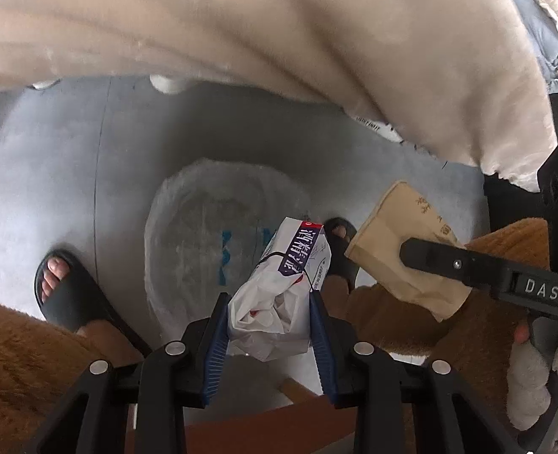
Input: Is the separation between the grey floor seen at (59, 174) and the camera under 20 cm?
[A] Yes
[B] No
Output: B
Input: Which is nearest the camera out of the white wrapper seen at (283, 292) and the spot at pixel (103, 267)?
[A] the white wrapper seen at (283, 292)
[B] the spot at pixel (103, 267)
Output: A
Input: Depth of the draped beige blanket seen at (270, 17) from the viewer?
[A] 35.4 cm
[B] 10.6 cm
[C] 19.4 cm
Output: B
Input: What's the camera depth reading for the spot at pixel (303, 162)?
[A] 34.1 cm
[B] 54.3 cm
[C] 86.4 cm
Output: B
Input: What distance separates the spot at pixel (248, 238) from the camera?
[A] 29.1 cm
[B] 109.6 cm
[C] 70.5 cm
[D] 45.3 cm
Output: D
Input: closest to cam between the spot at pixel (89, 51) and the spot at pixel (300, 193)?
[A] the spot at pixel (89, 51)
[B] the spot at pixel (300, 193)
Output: A
